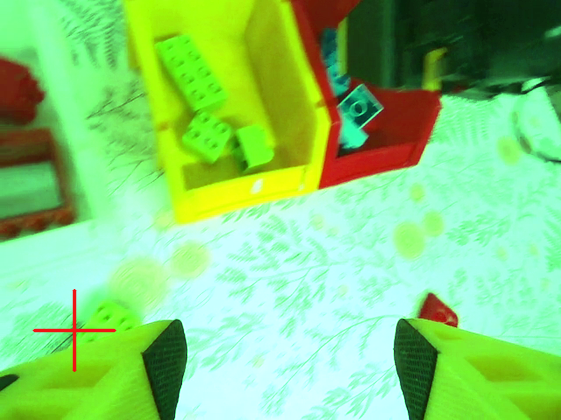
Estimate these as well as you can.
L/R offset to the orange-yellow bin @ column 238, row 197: 0.04m to the left.
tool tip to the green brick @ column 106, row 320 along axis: 0.10m.
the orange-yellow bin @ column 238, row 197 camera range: 0.26m.
